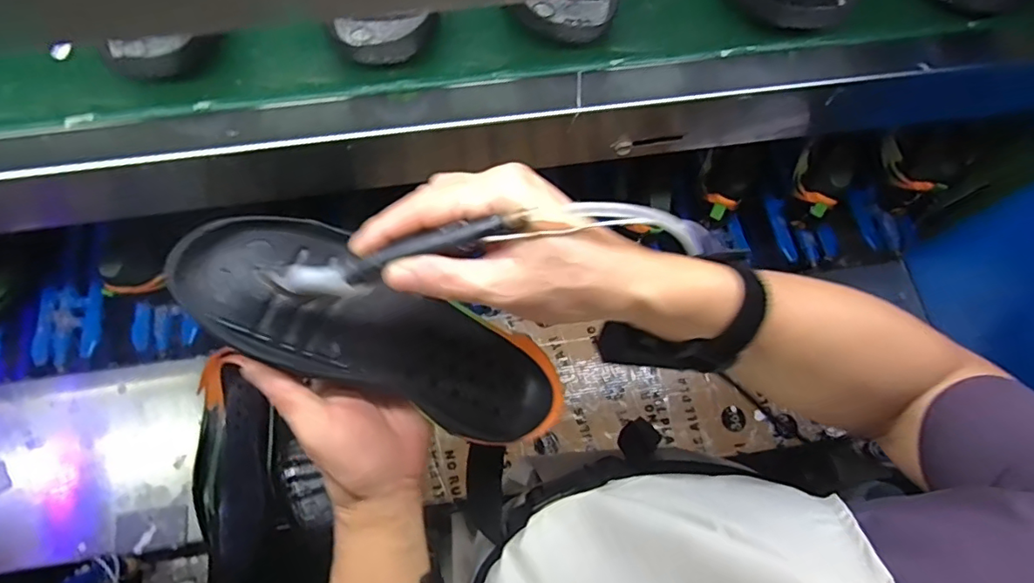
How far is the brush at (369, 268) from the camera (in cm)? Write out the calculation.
Edges: (275, 288), (525, 227)
True size across the view ≈ 13.5 cm
Size in the image = √((525 − 275)² + (288 − 227)²) = 257 px
Focal length ≈ 540 px
Distance from the camera = focal length × true size / size in the image = 540 × 13.5 / 257 = 28.4 cm
